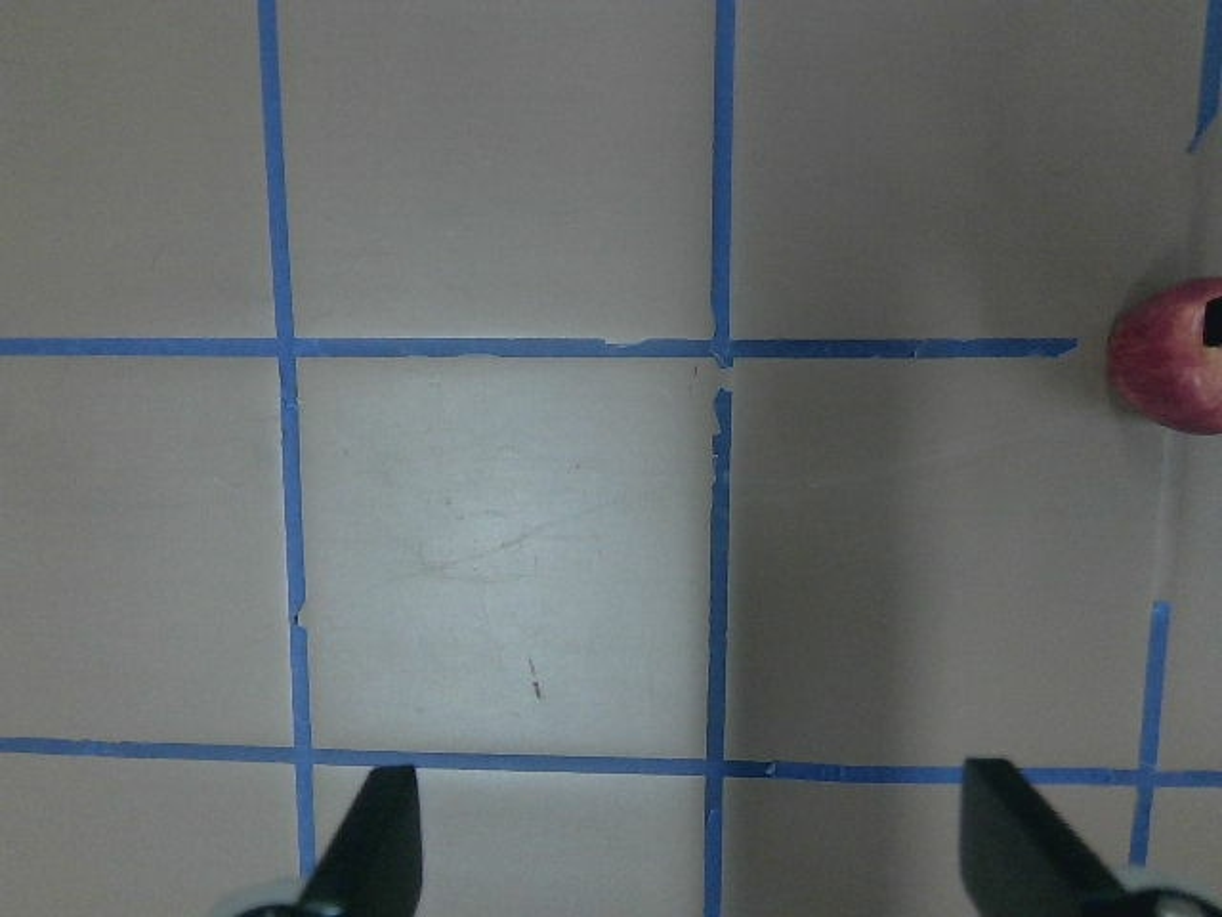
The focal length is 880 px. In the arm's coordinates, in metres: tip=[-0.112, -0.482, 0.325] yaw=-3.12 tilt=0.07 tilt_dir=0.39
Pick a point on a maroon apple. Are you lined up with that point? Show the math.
Maroon apple: at (1165, 344)
Going straight down, the gripper lands at: (675, 489)
Error right in the image ~ 0.234 m
Error up in the image ~ 0.076 m
Image right, in the arm's axes = (cos(yaw), sin(yaw)) = (cos(-3.12), sin(-3.12)) = (-1.000, -0.022)
Image up, in the arm's axes = (-sin(yaw), cos(yaw)) = (0.022, -1.000)
Move = error right * image right + error up * image up = 0.234 * (-1.000, -0.022) + 0.076 * (0.022, -1.000) = (-0.232, -0.081) m
New position = tip + move = (-0.112, -0.482) + (-0.232, -0.081) = (-0.344, -0.563) m
Distance to move = sqrt((-0.232)**2 + (-0.081)**2) = 0.246 m
Lined up (within 0.02 m)? 0.246 >= 0.02, so no
